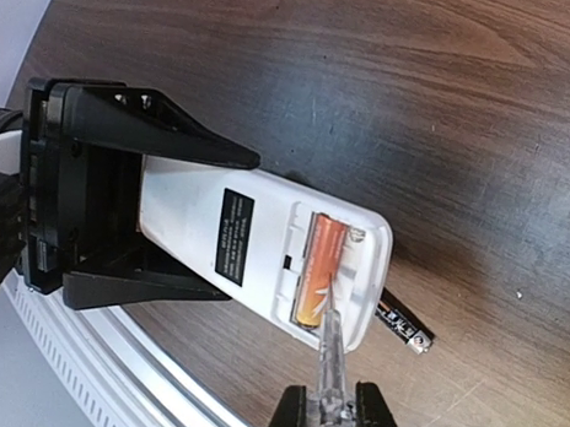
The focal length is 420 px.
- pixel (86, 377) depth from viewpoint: 33.9 cm.
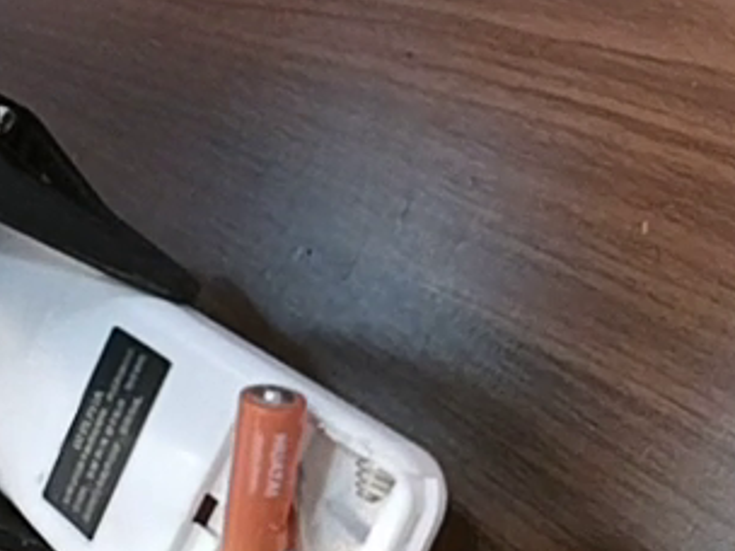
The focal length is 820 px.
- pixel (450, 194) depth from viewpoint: 20.4 cm.
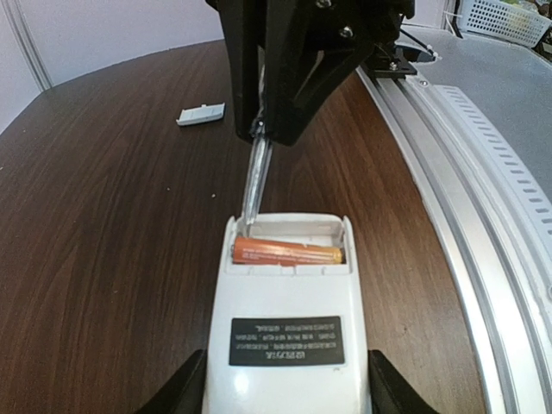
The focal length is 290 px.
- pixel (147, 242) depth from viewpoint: 18.9 cm.
